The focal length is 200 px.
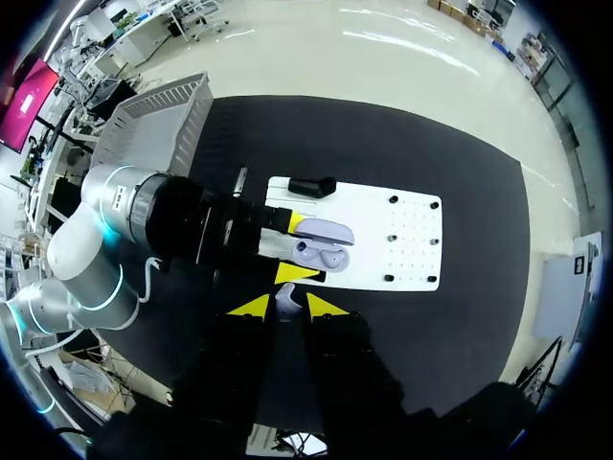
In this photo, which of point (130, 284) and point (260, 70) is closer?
point (130, 284)

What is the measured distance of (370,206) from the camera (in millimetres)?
295

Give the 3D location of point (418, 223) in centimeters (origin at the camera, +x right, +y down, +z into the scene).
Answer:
(19.7, 0.0, 28.3)

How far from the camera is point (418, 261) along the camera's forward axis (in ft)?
0.895

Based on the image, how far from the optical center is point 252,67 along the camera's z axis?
1.369 metres

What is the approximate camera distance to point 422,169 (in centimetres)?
30.2

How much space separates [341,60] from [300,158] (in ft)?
5.508

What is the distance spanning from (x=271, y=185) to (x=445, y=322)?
0.387m

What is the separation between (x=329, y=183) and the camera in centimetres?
27.3

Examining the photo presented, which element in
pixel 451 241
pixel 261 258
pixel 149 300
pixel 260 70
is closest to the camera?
pixel 261 258

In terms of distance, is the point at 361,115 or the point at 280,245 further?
the point at 361,115

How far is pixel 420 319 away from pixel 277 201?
0.306m

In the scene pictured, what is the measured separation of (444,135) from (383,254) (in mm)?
298

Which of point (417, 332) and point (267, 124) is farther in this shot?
point (267, 124)

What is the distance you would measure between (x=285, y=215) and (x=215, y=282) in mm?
198

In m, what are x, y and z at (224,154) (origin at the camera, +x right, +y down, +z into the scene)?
(-0.128, -0.125, 0.338)

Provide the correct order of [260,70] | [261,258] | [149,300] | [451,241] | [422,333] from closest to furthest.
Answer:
[261,258] < [422,333] < [451,241] < [149,300] < [260,70]

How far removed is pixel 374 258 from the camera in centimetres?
28.0

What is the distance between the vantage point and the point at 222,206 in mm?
182

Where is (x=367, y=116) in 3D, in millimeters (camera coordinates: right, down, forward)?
(137, -204, 330)

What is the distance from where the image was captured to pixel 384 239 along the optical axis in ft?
0.931

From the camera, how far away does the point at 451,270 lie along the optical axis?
26.7cm

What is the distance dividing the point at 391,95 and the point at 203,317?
1707mm
